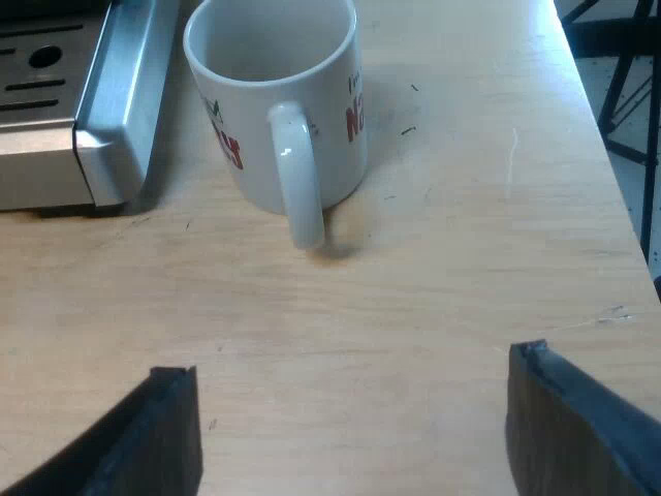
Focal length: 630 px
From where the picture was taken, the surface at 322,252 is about 33.8 cm away.
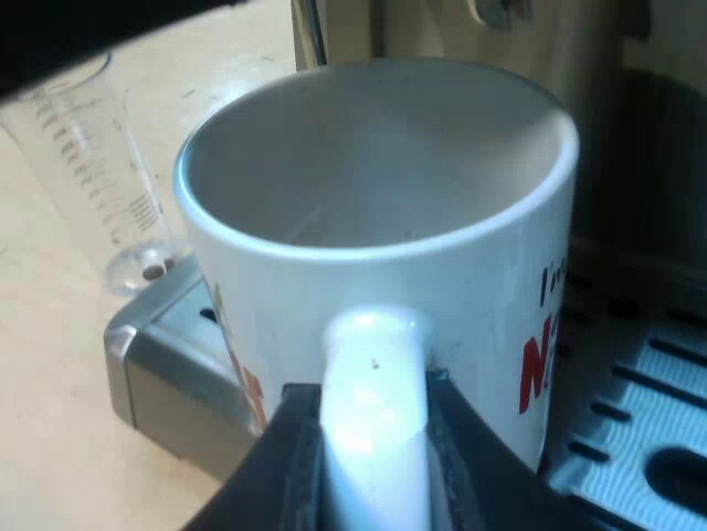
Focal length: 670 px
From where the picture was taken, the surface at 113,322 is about 25.1 cm away.
